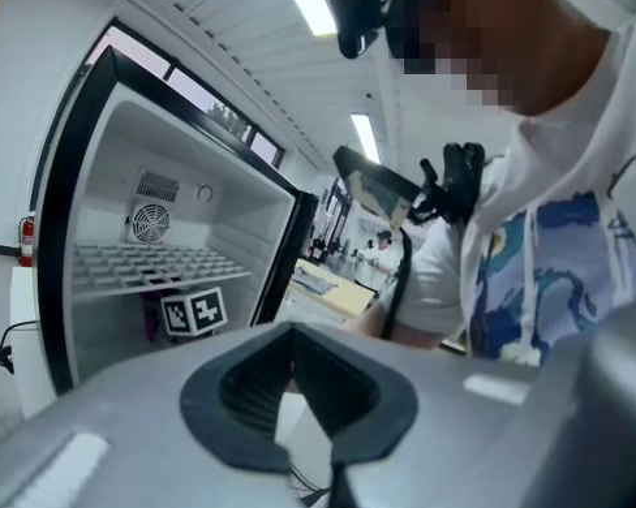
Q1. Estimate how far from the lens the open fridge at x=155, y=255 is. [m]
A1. 0.26

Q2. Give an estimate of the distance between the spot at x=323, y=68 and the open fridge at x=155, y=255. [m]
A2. 2.16

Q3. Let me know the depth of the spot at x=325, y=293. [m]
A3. 1.36

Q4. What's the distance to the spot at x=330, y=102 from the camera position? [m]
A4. 1.96

